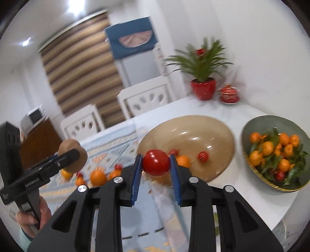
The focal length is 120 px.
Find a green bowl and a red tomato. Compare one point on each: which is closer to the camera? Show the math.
Green bowl: pixel (250, 131), depth ~ 26.7 cm
Red tomato: pixel (156, 162), depth ~ 10.4 cm
Compare the depths: 10.4 < 26.7
Closer: red tomato
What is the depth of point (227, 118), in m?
0.439
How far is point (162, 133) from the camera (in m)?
0.405
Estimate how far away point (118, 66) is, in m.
1.047
